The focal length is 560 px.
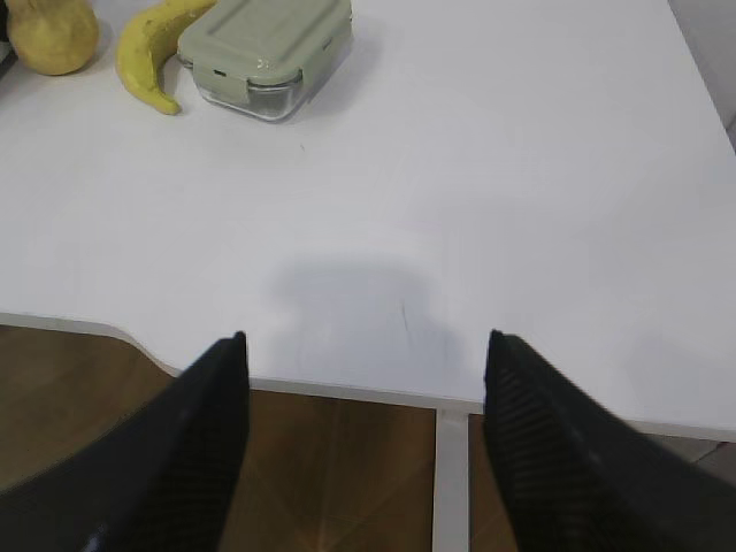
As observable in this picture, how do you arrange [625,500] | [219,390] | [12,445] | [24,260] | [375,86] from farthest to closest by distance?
1. [12,445]
2. [375,86]
3. [24,260]
4. [219,390]
5. [625,500]

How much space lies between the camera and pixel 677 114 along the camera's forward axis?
502mm

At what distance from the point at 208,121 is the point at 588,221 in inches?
12.06

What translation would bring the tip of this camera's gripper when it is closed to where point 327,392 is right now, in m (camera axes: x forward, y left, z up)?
(0.217, 0.025, -0.057)

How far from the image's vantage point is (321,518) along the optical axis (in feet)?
3.371

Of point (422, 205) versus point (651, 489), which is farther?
point (422, 205)

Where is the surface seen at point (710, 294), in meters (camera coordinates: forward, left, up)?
(0.390, -0.232, -0.028)

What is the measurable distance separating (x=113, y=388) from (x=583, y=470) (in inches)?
47.64

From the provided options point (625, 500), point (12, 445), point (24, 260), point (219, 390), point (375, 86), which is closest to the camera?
point (625, 500)

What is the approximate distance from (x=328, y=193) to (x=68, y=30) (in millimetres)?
252

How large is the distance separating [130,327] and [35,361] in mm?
980

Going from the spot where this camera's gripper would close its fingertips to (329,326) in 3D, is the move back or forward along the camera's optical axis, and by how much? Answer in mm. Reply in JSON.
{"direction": "forward", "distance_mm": 234}

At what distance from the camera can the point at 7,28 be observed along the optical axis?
1.466 feet

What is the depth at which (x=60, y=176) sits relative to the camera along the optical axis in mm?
413

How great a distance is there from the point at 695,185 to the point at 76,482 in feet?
1.603

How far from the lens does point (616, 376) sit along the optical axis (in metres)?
0.348

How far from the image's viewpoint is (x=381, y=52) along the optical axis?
52.6cm

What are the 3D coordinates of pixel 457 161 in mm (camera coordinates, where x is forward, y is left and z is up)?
(450, -69, 74)

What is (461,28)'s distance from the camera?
557mm

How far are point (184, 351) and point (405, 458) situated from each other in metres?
0.849

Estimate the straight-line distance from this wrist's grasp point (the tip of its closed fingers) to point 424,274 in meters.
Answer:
0.265

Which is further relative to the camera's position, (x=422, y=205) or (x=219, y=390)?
(x=422, y=205)

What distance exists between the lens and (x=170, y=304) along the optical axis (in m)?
0.357

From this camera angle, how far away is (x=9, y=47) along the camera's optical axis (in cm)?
47.0

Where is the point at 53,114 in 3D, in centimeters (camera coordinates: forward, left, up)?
(45.0, 25.1, 11.1)

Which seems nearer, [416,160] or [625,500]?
[625,500]

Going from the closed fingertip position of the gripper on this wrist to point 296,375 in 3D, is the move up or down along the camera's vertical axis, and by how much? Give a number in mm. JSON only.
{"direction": "down", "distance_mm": 46}
